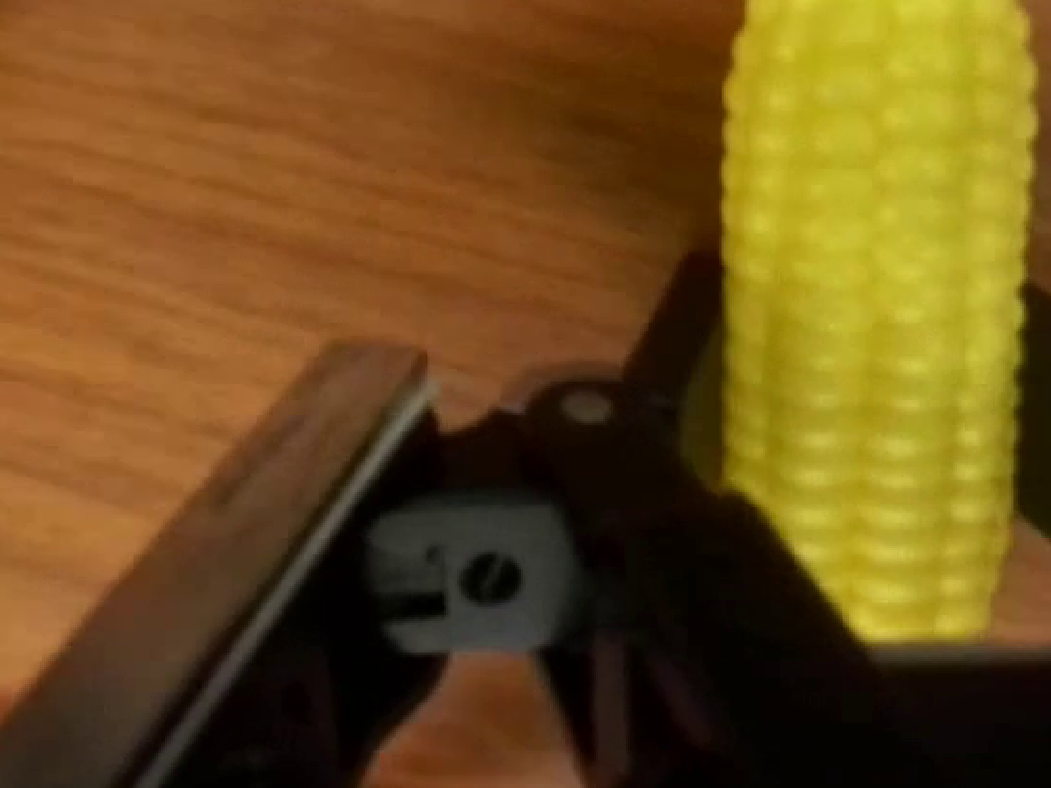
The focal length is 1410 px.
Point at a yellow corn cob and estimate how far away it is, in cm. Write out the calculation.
Pixel: (880, 123)
Endpoints: (722, 241), (1022, 254)
Span in pixels = √((1022 - 722)² + (254 - 241)²) = 300 px
Actual span ≈ 3.0 cm
Depth = focal length × actual span / span in pixels = 1410 × 3.0 / 300 = 14.1 cm
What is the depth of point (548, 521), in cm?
11.7
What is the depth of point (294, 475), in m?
0.11
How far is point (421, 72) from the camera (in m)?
0.17
